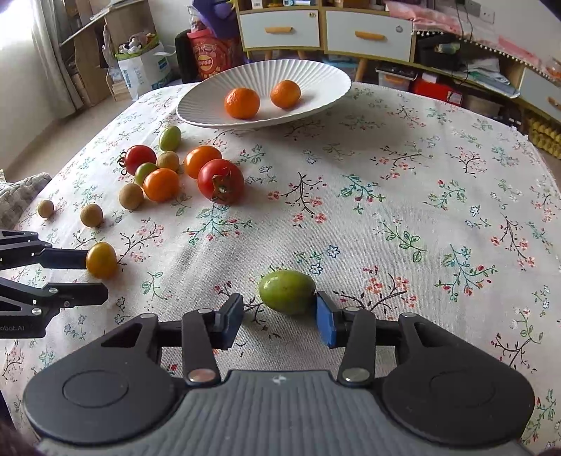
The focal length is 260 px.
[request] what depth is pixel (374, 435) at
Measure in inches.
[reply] The depth is 1.4 in.
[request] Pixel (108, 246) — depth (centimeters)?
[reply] The camera is 18.6 cm from pixel (108, 246).
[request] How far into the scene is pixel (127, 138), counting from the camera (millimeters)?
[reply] Pixel (127, 138) sits about 333 mm away.
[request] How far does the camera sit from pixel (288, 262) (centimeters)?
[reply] About 18.0 cm.
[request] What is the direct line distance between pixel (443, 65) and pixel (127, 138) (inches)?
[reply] roughly 44.8 in
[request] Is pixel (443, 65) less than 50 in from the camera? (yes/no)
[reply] Yes
